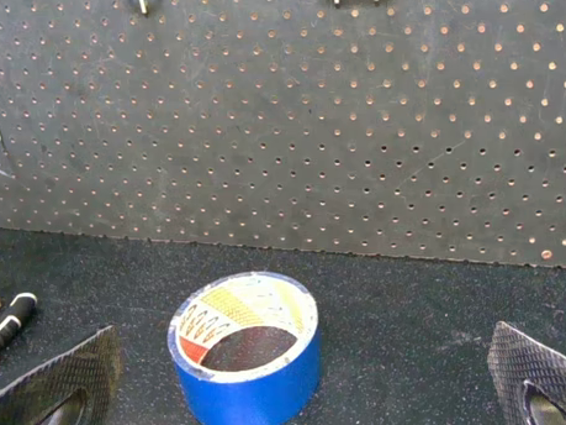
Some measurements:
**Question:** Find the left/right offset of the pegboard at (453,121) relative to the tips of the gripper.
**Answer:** It comes to 4.3 inches to the right.

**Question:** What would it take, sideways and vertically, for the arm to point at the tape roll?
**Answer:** I'd say 2.0 inches to the left and 6.0 inches down.

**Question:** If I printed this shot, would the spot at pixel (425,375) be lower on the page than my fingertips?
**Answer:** Yes.

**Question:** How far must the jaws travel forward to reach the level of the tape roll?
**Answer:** Around 5.8 inches forward.

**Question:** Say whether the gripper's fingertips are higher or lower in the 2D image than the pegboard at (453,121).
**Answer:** The gripper's fingertips are lower in the 2D image.

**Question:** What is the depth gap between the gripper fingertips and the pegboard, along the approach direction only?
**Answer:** Close to 9.3 inches.

